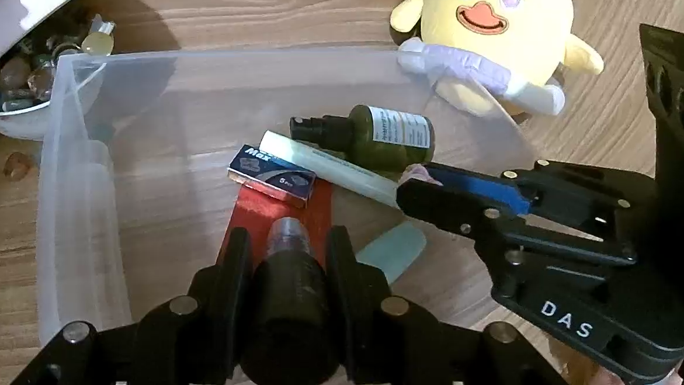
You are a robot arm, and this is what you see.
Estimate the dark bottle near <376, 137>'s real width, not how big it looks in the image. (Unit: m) 0.038
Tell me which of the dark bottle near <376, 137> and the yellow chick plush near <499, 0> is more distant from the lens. yellow chick plush
